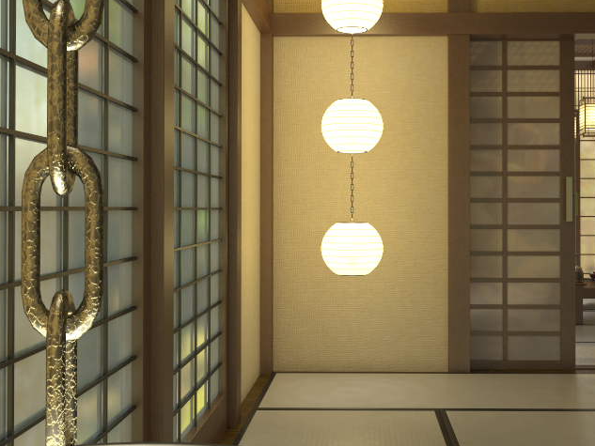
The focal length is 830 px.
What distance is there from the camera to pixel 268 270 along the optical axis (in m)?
5.48

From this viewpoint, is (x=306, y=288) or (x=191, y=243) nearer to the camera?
(x=191, y=243)

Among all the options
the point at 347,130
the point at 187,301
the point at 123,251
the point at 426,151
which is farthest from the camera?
the point at 426,151

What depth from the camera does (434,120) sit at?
215 inches

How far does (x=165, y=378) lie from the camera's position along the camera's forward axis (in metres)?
2.69

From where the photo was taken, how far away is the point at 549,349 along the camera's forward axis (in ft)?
18.3

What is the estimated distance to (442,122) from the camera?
5.47 metres

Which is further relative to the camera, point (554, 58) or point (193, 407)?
point (554, 58)

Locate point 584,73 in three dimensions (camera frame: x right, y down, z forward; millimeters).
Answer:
(3732, -1946, 10592)

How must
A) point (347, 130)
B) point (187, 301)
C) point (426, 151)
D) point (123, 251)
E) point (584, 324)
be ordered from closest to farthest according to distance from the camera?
point (123, 251)
point (187, 301)
point (347, 130)
point (426, 151)
point (584, 324)

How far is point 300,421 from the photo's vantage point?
424cm

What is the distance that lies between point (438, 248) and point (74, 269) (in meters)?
3.74

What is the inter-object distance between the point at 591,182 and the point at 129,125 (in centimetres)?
930

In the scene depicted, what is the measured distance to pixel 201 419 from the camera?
3.60 meters

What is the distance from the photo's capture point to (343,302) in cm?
554

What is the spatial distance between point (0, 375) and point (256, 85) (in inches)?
149

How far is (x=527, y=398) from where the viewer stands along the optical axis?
4.65 meters

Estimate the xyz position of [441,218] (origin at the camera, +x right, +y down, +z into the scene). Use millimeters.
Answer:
(954, -31, 5477)

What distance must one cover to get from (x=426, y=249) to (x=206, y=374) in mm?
2200

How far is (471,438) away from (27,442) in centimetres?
255

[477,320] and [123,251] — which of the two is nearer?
[123,251]

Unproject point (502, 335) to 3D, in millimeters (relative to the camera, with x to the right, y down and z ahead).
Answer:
(1386, 763, 5581)

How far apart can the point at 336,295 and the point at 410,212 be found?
0.73m
